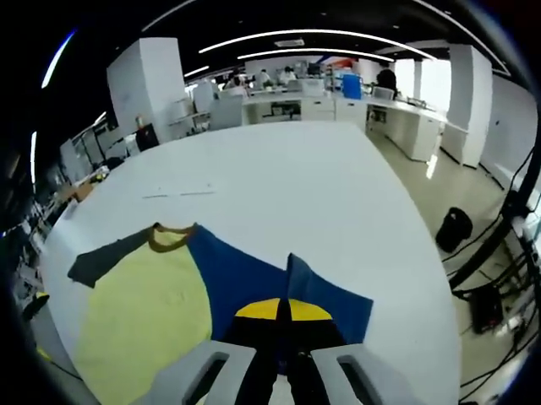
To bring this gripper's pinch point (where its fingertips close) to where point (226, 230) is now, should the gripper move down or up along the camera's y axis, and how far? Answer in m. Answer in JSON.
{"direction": "up", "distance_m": 0.031}

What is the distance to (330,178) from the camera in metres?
0.40

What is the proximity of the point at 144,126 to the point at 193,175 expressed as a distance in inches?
100.50

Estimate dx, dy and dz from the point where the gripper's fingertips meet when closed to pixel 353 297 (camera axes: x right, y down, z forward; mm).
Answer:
(78, 42, 62)

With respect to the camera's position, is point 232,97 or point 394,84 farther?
point 394,84

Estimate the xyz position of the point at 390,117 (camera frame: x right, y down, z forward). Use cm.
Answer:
(191.1, -173.0, 233.2)

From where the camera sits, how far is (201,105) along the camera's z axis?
1.87 meters

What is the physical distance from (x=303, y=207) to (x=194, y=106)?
2526mm

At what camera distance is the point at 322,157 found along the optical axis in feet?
1.60

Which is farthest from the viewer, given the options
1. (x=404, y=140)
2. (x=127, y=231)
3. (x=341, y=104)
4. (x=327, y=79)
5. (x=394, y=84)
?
(x=327, y=79)

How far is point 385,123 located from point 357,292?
345.6 centimetres

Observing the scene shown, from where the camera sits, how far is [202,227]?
31.1 cm

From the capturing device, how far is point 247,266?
0.25 meters

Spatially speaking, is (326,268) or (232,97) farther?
(232,97)

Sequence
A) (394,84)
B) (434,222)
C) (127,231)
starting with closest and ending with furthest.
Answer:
(127,231) → (434,222) → (394,84)

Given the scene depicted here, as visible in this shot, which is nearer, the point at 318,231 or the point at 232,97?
the point at 318,231

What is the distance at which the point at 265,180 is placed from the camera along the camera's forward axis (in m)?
0.42

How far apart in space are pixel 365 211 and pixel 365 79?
580.8 centimetres

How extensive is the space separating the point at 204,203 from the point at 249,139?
40.8cm

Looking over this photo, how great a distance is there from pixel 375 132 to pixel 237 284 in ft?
12.36

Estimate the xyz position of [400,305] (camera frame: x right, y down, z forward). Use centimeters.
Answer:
(15.9, 11.7, 17.7)

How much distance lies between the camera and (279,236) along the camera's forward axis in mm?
291

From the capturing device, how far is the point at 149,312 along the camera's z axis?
19.2 cm

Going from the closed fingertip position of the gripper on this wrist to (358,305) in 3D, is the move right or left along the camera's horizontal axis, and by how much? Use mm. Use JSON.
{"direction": "right", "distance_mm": 82}

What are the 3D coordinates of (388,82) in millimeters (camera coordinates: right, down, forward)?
(2240, -2794, 2400)

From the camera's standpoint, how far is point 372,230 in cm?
27.6

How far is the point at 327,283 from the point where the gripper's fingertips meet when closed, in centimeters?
9.9
